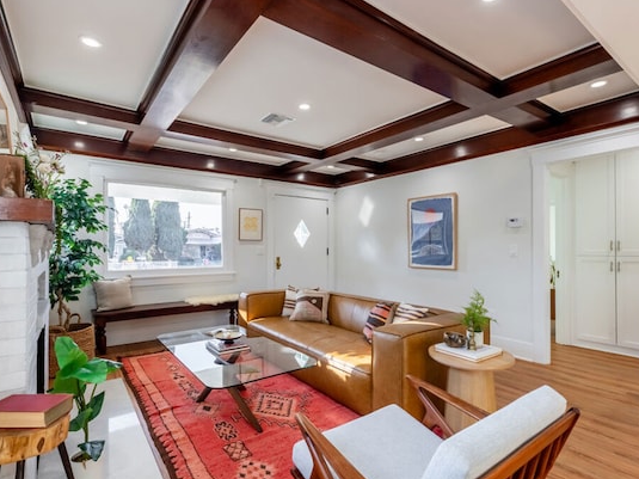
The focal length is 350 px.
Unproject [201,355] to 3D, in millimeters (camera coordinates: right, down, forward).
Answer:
(-911, 897, 2686)

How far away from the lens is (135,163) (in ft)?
14.4

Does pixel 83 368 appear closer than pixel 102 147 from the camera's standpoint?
Yes

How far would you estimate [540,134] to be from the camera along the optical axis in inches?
137

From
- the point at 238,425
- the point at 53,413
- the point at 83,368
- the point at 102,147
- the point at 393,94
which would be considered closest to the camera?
the point at 53,413

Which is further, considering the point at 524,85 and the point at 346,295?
the point at 346,295

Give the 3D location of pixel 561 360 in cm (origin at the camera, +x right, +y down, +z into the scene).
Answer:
(264, 132, 371)

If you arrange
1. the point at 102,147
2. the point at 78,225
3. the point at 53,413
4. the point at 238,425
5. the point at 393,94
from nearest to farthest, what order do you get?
the point at 53,413, the point at 238,425, the point at 393,94, the point at 78,225, the point at 102,147

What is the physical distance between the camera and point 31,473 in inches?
61.6

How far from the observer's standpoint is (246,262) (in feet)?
17.4

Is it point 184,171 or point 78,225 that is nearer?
point 78,225

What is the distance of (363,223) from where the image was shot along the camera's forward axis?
5701 mm

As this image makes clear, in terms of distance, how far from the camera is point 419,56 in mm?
2032

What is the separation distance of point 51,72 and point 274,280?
147 inches

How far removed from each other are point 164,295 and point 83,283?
1.24m

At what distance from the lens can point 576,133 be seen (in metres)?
3.25

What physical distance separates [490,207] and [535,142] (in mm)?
803

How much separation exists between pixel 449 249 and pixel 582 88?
2.14m

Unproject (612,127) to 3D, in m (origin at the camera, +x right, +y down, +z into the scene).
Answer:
(2.61, -1.00, 3.05)

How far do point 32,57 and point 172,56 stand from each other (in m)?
0.97

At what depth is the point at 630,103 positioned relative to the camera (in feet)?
9.36

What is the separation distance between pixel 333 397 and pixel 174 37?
265 cm

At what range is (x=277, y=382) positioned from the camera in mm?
3025
